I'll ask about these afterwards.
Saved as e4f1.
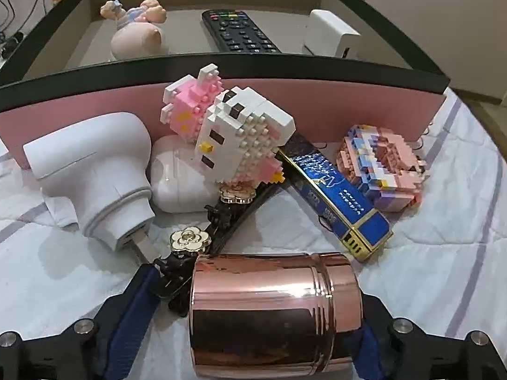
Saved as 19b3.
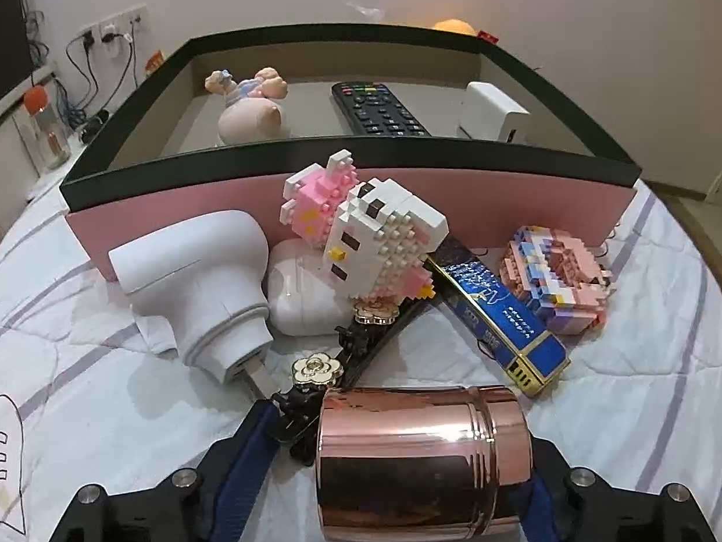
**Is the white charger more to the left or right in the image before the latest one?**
Right.

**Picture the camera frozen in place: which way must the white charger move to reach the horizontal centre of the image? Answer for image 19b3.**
Left.

